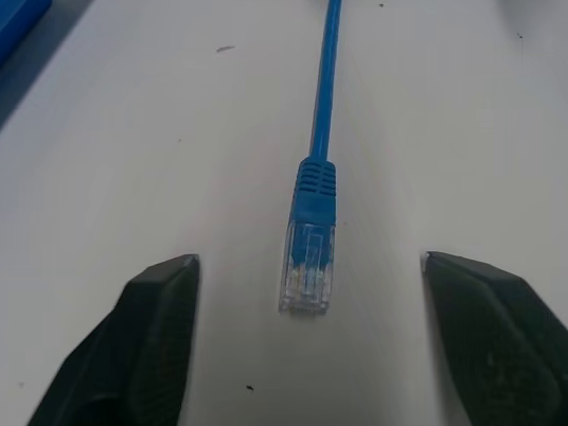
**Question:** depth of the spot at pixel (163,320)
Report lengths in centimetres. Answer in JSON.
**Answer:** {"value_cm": 7.5}

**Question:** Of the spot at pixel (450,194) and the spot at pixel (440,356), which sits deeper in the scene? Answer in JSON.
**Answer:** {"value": "spot at pixel (450,194)"}

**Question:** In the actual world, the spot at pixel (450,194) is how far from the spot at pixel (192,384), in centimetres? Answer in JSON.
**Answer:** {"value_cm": 8.2}

